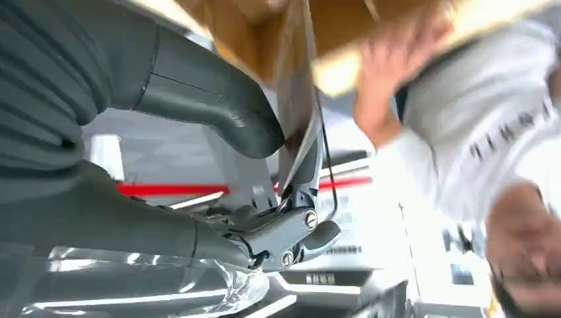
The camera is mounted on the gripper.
Give the depth of point (491,133) relative to the camera. I need it in meters.

0.675 m.

how far away is point (266,182) from the camera in this shot
I need it in meters.

1.363 m.

How far is point (266,182) away from point (491,133) (meters)?

0.907 m.

